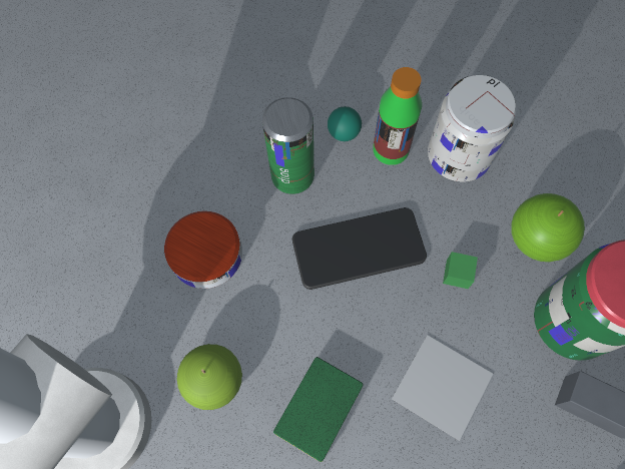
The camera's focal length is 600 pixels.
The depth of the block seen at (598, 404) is 0.60 m.
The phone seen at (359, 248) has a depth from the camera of 0.70 m.
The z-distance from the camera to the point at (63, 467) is 0.59 m.
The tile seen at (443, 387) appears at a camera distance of 0.65 m.
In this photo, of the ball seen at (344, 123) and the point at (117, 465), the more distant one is the ball seen at (344, 123).
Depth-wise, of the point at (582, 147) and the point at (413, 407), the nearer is the point at (413, 407).
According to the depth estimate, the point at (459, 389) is 0.65 m from the camera.
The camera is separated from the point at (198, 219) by 0.69 m.
